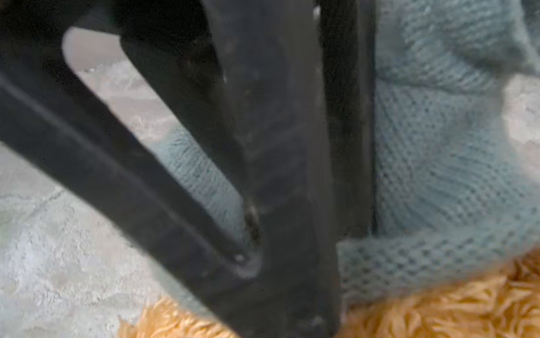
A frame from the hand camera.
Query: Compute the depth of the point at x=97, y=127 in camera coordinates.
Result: 2.7 inches.
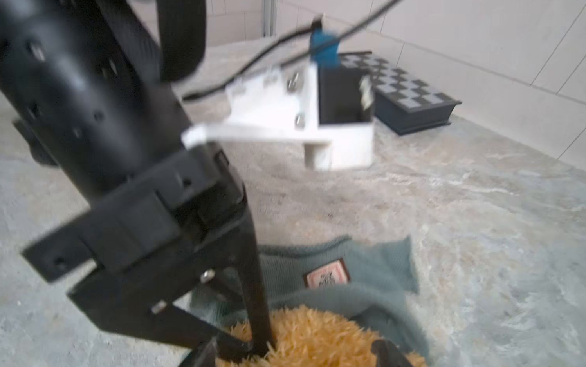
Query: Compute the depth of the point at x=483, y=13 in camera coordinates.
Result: 18.8 inches.
